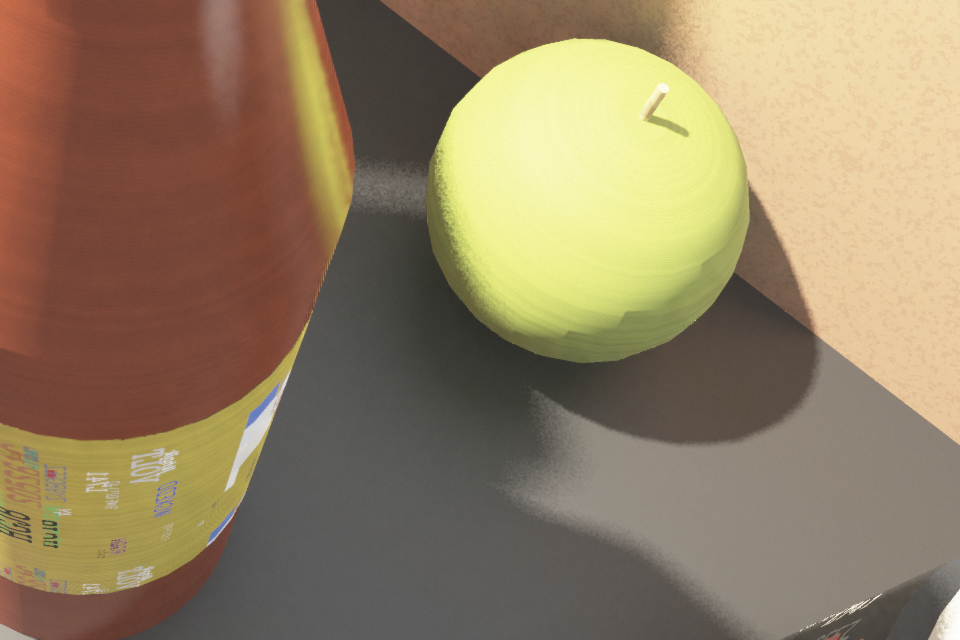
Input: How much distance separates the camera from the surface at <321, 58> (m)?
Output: 0.136 m
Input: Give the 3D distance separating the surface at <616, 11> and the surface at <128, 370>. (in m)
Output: 0.198 m
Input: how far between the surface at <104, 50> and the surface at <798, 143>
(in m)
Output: 0.220 m
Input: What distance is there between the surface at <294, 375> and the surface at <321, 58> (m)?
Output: 0.165 m
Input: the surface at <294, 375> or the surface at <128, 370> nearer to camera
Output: The surface at <128, 370>
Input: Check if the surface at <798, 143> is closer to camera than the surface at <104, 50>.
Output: No
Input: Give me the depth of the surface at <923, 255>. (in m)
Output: 0.302 m
